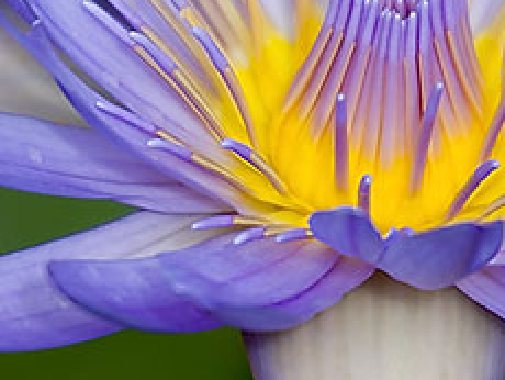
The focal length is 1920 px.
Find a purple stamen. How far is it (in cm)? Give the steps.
Position in the image: (424, 137)
Endpoints: (413, 190), (438, 84)
Apparent span = √((438 - 413)² + (190 - 84)²) = 109 px
Real span ≈ 1.2 cm
Distance = focal length × real span / apparent span = 1920 × 1.2 / 109 = 21.1 cm
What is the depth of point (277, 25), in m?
0.254
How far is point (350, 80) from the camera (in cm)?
22.8
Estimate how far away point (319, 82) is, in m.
0.230
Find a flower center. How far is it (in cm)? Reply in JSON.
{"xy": [394, 95], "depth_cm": 22.7}
